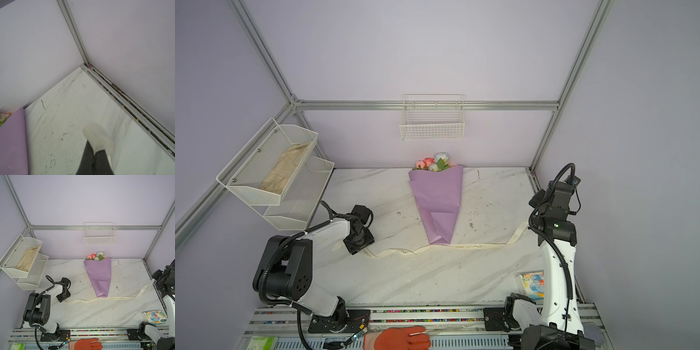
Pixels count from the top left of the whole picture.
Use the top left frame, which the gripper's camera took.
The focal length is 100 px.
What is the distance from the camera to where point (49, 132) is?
1.446ft

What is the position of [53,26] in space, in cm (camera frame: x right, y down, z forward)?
(-14.6, -24.9, 42.8)

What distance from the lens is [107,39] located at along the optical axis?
0.32 m

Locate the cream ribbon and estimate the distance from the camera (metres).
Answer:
(98, 136), 0.090 metres

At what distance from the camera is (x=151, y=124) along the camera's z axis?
0.36 metres

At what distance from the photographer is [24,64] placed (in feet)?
1.50

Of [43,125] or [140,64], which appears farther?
[43,125]

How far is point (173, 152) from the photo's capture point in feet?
0.95

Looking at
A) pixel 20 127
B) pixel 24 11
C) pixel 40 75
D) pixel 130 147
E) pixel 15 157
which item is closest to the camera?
pixel 130 147

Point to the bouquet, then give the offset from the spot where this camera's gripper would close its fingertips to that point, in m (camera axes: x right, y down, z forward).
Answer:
(0, 148), offset (-0.360, 0.187, 0.338)

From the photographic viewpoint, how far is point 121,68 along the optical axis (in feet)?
1.15

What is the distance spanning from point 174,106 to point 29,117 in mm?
596

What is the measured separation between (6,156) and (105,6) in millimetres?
601

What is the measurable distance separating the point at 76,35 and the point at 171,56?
16.46 inches

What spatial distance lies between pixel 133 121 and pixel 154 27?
0.946ft

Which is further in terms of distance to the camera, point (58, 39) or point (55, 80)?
point (55, 80)

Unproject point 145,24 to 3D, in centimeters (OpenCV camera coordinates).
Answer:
(11.4, -11.6, 18.2)

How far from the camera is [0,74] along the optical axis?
1.413 feet

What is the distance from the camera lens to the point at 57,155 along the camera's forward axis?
1.252 feet
